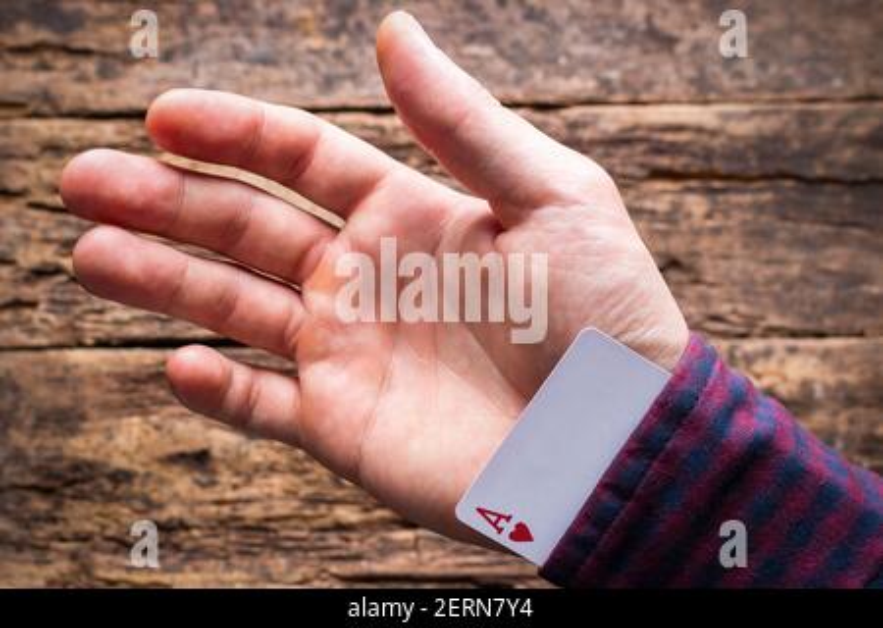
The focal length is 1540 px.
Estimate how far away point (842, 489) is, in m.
0.424
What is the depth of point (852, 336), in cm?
55.8
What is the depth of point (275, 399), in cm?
45.3
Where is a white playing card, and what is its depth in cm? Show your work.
Pixel: (562, 446)
Edge pixels: (493, 538), (630, 350)
Size in pixels = √((630 - 493)² + (538 - 350)²) = 233 px
Actual size ≈ 6.5 cm
Depth = focal length · actual size / size in pixels = 1540 · 6.5 / 233 = 43.0 cm
